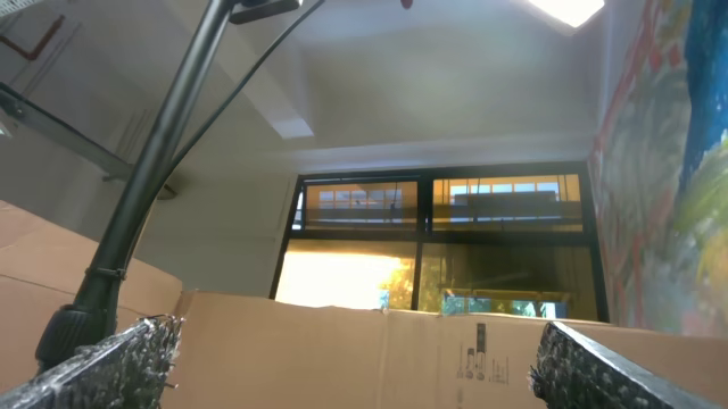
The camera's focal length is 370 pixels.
> Depth reading at the point at (552, 169) (centimetres)?
Estimated at 290 cm.
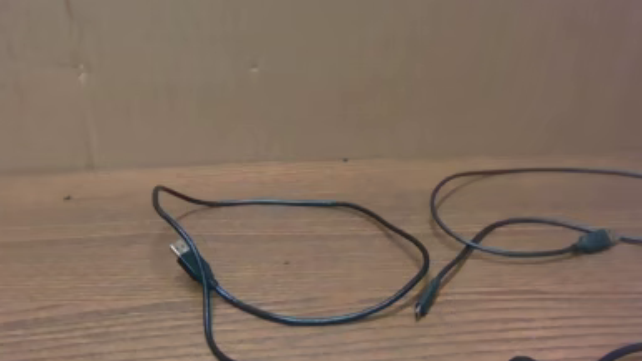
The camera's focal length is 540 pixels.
> Depth reading at the point at (278, 202) (centimetres)?
Estimated at 55 cm.
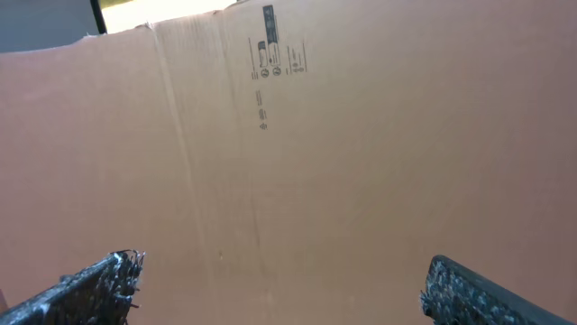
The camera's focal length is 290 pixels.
> Depth reading at the point at (161, 305) (centimetres)?
Estimated at 76 cm.
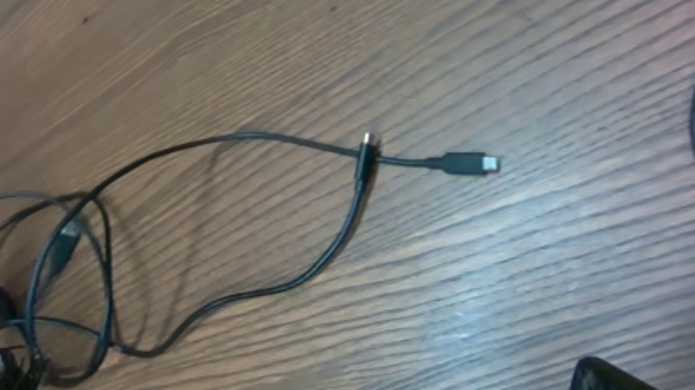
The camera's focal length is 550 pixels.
> Depth reading at the point at (205, 338) (centimetres)?
Estimated at 38 cm.
